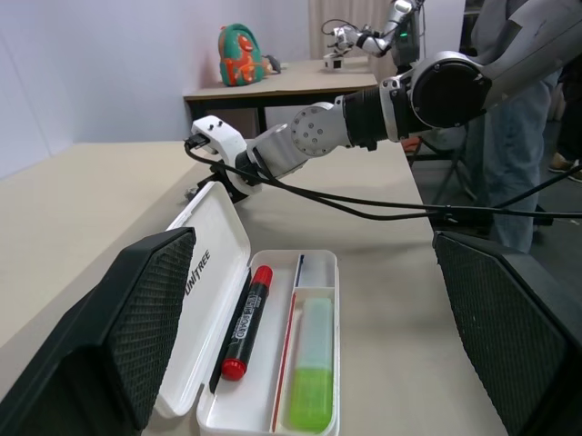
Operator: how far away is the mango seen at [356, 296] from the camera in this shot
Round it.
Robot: mango not found
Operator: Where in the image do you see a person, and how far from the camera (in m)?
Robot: [523, 137], 1.03 meters
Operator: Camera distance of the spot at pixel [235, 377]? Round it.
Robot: ~0.24 meters
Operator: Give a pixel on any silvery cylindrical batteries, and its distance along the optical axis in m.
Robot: no silvery cylindrical batteries visible
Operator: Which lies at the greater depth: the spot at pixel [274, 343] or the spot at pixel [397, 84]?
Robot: the spot at pixel [397, 84]
